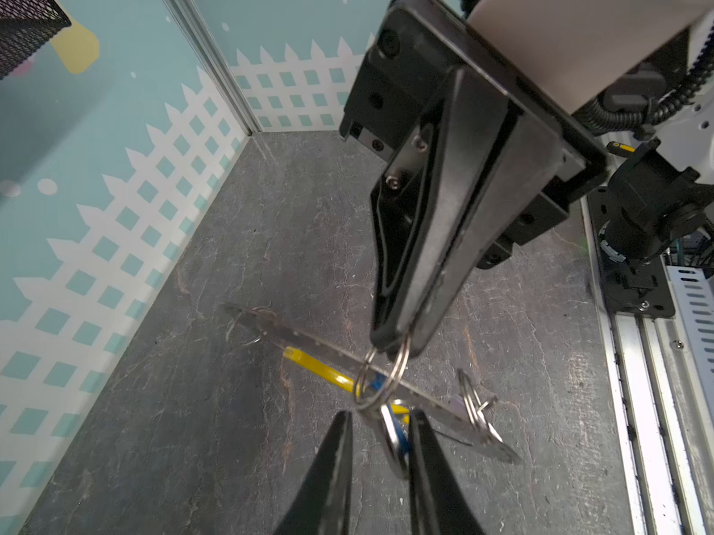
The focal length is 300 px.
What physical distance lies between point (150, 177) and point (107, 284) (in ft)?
0.631

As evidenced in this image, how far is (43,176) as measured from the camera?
450mm

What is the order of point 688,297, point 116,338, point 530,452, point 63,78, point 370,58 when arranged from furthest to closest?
point 116,338 > point 63,78 > point 688,297 > point 530,452 > point 370,58

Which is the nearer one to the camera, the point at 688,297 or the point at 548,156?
the point at 548,156

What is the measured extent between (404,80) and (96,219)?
599mm

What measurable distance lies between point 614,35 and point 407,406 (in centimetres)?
12.8

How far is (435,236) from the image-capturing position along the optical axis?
3.19 inches

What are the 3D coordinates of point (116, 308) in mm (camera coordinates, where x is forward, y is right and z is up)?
(555, -417, -65)

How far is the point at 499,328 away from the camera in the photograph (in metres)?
0.391

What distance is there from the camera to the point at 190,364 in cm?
48.6

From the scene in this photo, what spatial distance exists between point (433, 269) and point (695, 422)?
0.426 meters

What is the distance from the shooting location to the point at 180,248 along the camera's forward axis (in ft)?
2.119

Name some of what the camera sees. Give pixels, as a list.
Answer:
- perforated metal band [296, 335]
- yellow segment [318, 366]
- blue-tagged key [391, 441]
- lilac-tagged key [455, 408]
- small split ring [385, 374]

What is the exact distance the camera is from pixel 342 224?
547 millimetres

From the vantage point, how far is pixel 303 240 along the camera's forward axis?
0.551 m

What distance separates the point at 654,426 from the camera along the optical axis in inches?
11.98

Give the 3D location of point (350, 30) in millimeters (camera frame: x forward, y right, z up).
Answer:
(555, -11, 420)

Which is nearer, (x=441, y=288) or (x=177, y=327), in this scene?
(x=441, y=288)
